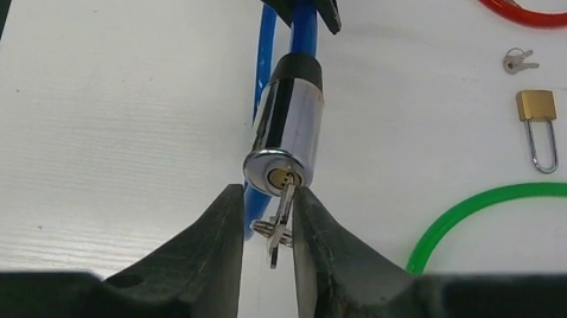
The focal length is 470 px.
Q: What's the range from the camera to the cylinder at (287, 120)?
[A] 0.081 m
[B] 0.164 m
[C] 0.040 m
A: [B]
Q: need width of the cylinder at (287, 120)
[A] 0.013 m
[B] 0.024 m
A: [B]
